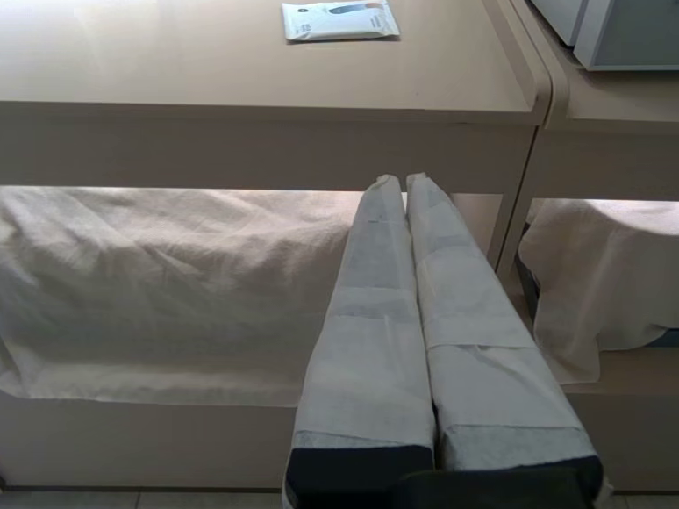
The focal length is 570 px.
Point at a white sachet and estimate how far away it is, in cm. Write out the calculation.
Position in the image: (348, 19)
Edges: (284, 23), (393, 17)
Apparent size = √((393 − 284)² + (23 − 17)²) = 109 px
Physical size ≈ 12.3 cm
Distance = focal length × physical size ÷ apparent size = 570 × 12.3 ÷ 109 = 64.3 cm
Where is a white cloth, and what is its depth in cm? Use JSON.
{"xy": [146, 293], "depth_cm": 85.5}
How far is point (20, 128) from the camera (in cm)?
53.4
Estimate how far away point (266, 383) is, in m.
0.881
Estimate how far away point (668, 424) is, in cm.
95.3
